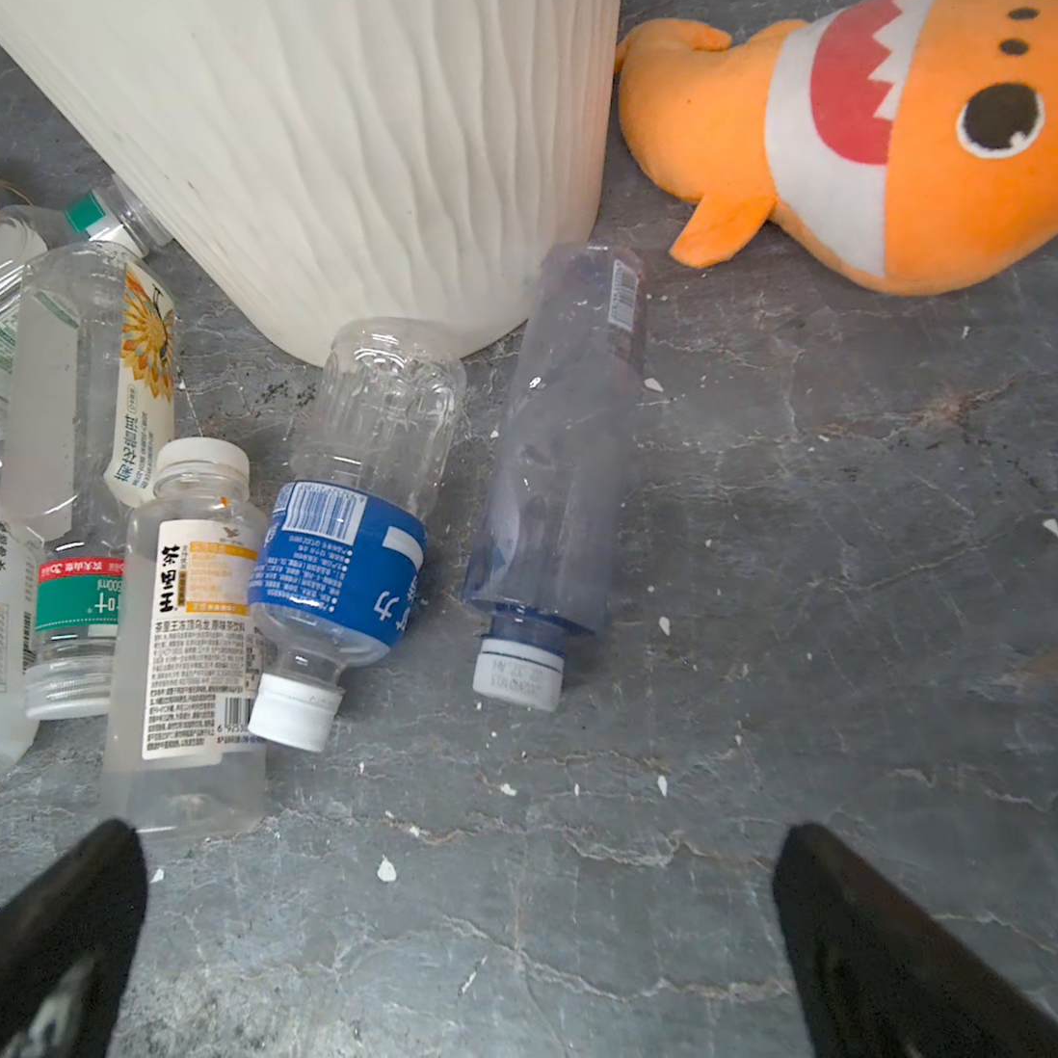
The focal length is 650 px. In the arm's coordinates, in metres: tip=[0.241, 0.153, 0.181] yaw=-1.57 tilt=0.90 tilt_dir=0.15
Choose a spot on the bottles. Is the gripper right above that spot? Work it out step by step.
Bottles: pixel (341, 553)
Spot straight below the gripper: (541, 809)
Gap right in the picture ≈ -0.063 m
Gap up in the picture ≈ 0.081 m
Picture right, in the arm's axes = (cos(yaw), sin(yaw)) = (cos(-1.57), sin(-1.57)) = (0.001, -1.000)
Picture up, in the arm's axes = (-sin(yaw), cos(yaw)) = (1.000, 0.001)
Move = gap right × picture right + gap up × picture up = -0.063 × (0.001, -1.000) + 0.081 × (1.000, 0.001) = (0.081, 0.063) m
New position = tip + move = (0.241, 0.153) + (0.081, 0.063) = (0.322, 0.216) m
Distance to move = √(0.081² + 0.063²) = 0.103 m
Lined up (within 0.02 m)? 0.103 ≥ 0.02, so no
